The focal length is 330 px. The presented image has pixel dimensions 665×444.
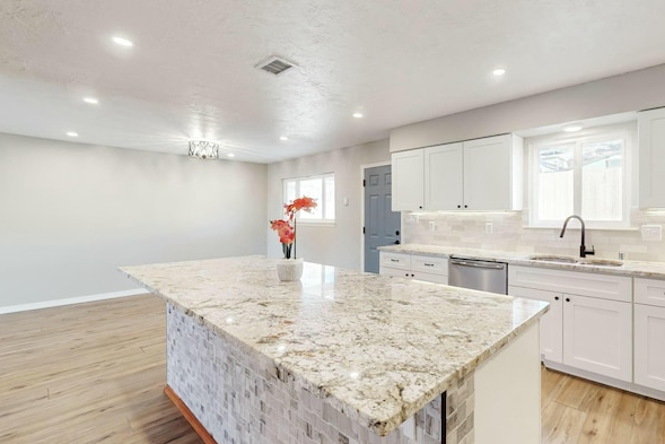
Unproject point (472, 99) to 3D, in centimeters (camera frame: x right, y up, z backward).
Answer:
(133, 116, -310)

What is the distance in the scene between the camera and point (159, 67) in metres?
2.45

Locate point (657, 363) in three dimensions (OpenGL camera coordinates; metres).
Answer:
(2.22, -0.96, -2.23)

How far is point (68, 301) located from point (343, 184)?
4451mm

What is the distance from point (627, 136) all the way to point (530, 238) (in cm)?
118

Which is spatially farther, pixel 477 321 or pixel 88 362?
pixel 88 362

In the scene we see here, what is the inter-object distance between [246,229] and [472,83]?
528 centimetres

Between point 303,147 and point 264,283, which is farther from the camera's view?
point 303,147

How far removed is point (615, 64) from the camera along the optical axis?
2.36 metres

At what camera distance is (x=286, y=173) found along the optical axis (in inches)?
261

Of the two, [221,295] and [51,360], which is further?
[51,360]

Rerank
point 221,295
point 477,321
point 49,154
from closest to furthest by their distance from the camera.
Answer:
point 477,321 < point 221,295 < point 49,154

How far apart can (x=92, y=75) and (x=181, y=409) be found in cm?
256

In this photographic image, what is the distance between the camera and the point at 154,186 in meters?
5.71

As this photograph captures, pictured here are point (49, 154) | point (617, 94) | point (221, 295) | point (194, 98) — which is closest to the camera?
point (221, 295)

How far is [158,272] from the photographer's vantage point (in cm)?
221

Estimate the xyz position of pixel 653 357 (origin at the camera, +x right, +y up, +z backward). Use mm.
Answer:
(2201, -928, -2250)

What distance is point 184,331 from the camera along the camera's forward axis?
2.19 meters

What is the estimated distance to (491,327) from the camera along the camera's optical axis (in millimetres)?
1122

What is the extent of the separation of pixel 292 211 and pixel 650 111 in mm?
2765

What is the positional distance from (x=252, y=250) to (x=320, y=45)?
5422 mm

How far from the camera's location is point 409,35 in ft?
6.57

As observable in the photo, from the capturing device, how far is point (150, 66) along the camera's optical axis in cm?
243
